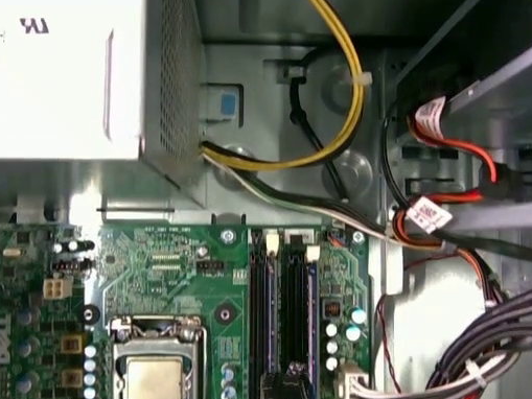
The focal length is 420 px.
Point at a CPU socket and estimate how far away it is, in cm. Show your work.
Pixel: (159, 353)
Endpoints: (113, 377), (205, 377)
Apparent size = 205 - 113 = 92 px
Actual size ≈ 4.9 cm
Depth = focal length × actual size / apparent size = 420 × 4.9 / 92 = 22.4 cm
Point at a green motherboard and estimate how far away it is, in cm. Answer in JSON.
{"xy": [54, 322], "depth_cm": 22.6}
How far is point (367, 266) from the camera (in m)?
0.234
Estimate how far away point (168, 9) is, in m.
0.120
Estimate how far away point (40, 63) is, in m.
0.089
